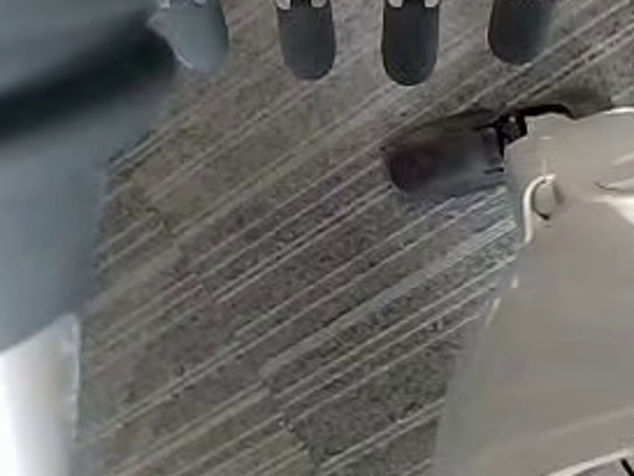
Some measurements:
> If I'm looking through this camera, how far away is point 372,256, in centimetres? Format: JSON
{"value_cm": 61.6}
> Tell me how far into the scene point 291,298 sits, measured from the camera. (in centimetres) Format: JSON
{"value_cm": 64.3}
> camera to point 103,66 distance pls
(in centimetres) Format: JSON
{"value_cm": 5.8}
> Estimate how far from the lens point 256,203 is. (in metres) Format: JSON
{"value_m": 0.628}
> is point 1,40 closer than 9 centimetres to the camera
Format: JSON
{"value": true}
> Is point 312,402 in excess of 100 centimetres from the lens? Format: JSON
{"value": false}
